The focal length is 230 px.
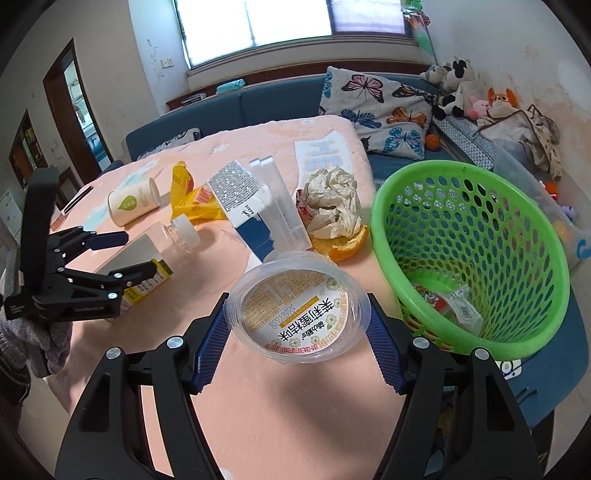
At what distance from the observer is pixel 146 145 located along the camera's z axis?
1.31 metres

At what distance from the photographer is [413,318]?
0.15 m

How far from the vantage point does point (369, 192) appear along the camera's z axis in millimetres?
264

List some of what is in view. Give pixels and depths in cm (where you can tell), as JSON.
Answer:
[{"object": "wrapper", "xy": [454, 307], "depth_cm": 26.5}, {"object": "clear plastic cup", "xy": [299, 303]}, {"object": "clear box", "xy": [281, 207]}, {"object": "bottle", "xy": [174, 236], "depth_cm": 21.7}, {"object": "blue sofa", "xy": [259, 107], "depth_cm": 113.7}, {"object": "green basket", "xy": [480, 192], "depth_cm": 25.3}]

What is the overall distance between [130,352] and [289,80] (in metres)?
1.33

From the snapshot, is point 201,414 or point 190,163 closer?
point 201,414

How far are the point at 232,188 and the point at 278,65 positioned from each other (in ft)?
6.24

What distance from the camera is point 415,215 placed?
306 mm

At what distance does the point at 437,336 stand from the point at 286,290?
11.7cm

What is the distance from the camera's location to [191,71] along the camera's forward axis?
1.52m

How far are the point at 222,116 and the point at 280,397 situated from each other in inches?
56.20

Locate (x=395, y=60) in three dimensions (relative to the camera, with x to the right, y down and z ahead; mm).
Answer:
(768, -1410, 1265)

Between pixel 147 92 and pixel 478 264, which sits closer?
pixel 478 264

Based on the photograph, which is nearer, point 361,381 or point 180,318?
point 361,381

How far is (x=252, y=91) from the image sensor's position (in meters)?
1.09

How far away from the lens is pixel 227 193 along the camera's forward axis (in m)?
0.19

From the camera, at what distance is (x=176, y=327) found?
173 millimetres

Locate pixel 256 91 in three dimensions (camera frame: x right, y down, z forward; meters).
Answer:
(-0.237, -0.831, 1.083)
